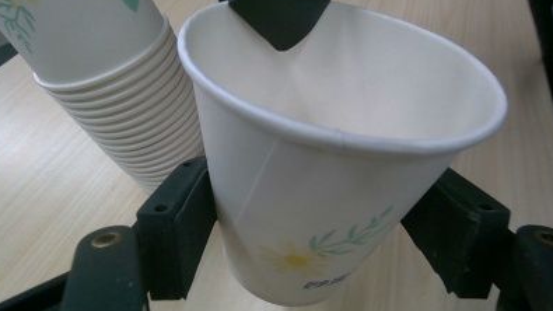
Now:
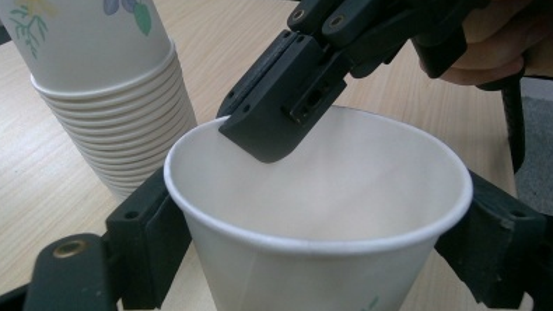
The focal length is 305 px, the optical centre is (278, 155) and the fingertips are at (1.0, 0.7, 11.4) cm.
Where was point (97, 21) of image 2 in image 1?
[81, 2]
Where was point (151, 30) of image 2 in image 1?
[140, 5]
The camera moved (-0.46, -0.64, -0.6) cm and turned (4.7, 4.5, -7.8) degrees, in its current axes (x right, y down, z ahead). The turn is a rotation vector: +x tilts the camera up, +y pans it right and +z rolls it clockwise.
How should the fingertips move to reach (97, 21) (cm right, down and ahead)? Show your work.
In image 1: (81, 2)
Lens distortion: small
Without the rotation = (81, 2) rotated by (-4.7, -4.5, 7.8) degrees = (76, -2)
Shift in y = -2 - 21 = -23 px
Pixels from centre = -2 - 155 = -157 px
Depth = (focal length * move down - pixels from centre * move ahead) / shift = (305 * (-0.64) - (-157) * (-0.6)) / (-23) = (-195.2 - 94.2) / (-23) = -289.4 / (-23) = 12.6 cm
Right of the camera = (x - centre x) * depth / focal length = (97 - 278) * 12.6 / 305 = -7.5 cm
Down from the camera = (y - centre y) * depth / focal length = (21 - 155) * 12.6 / 305 = -5.5 cm
Offset = (right, down, depth) - fingertips = (-7.5, -5.5, 12.6) - (1.0, 0.7, 11.4) = (-8.5, -6.2, 1.2) cm
Between the fingers? no
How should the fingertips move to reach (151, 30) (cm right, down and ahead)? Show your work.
In image 1: (140, 5)
Lens distortion: small
Without the rotation = (140, 5) rotated by (-4.7, -4.5, 7.8) degrees = (136, 12)
Shift in y = 12 - 30 = -18 px
Pixels from centre = 12 - 155 = -143 px
Depth = (focal length * move down - pixels from centre * move ahead) / shift = (305 * (-0.64) - (-143) * (-0.6)) / (-18) = (-195.2 - 85.8) / (-18) = -281 / (-18) = 15.6 cm
Right of the camera = (x - centre x) * depth / focal length = (151 - 278) * 15.6 / 305 = -6.5 cm
Down from the camera = (y - centre y) * depth / focal length = (30 - 155) * 15.6 / 305 = -6.4 cm
Offset = (right, down, depth) - fingertips = (-6.5, -6.4, 15.6) - (1.0, 0.7, 11.4) = (-7.5, -7.1, 4.2) cm
Between the fingers? no
